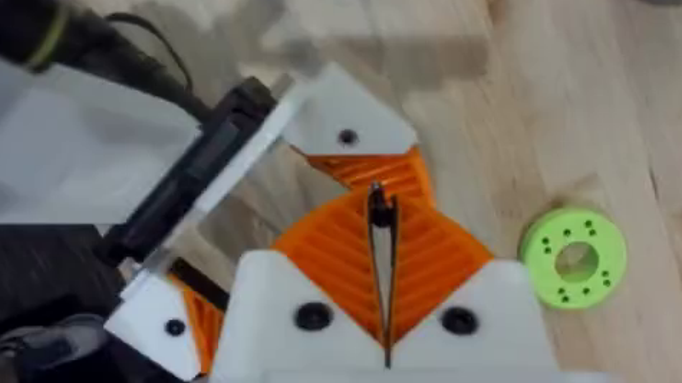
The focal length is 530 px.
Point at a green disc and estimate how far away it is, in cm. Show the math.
Location: (573, 246)
Opposite edges: (520, 258), (625, 258)
Span in the image = 625 - 520 = 105 px
Real span ≈ 9.0 cm
Depth = focal length · real span / span in the image = 530 · 9.0 / 105 = 45.4 cm
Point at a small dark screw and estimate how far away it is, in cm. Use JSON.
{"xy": [315, 313], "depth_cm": 14.0}
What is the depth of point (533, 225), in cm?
44.2
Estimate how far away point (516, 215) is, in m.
0.448
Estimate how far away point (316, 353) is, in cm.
12.8
